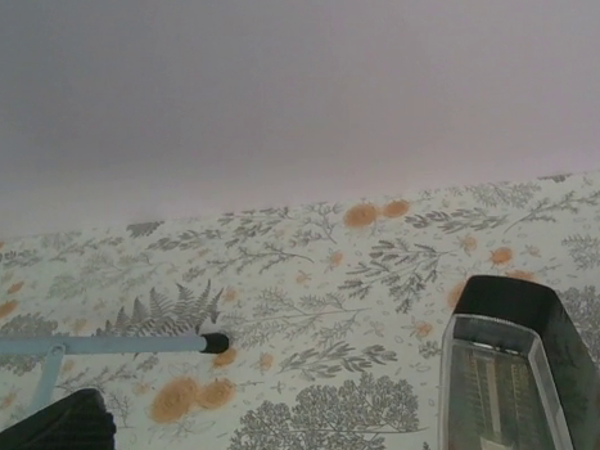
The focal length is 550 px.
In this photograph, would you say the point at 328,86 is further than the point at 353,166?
No

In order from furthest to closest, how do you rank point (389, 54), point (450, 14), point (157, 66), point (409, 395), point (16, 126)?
point (16, 126), point (157, 66), point (389, 54), point (450, 14), point (409, 395)

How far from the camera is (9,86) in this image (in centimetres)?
67.3

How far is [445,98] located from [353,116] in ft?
0.317

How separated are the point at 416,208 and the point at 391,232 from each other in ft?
0.137

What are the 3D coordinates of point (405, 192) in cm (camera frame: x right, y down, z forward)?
(12.1, -3.7, 61.8)

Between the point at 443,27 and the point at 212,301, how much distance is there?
35.6 centimetres

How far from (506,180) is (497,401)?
1.318 ft

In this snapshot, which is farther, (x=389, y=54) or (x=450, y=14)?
(x=389, y=54)

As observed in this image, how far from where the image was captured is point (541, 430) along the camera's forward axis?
0.214 meters

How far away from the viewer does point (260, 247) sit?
2.096ft

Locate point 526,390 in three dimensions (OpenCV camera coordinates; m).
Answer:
(0.089, 0.065, 0.206)

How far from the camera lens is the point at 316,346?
49.7 cm

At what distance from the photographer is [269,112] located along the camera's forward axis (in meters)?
0.598

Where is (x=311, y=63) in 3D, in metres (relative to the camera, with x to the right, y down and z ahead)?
(0.013, -0.158, 0.546)

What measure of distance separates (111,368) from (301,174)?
282 millimetres

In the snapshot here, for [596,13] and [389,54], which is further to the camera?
[389,54]

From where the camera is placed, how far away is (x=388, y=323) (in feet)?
1.589

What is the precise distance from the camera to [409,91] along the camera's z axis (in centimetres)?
53.6

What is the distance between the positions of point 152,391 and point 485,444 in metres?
0.371

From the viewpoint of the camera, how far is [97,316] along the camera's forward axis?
2.124ft

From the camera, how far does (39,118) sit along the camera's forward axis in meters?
0.695

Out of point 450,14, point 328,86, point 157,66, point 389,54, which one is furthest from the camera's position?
point 157,66
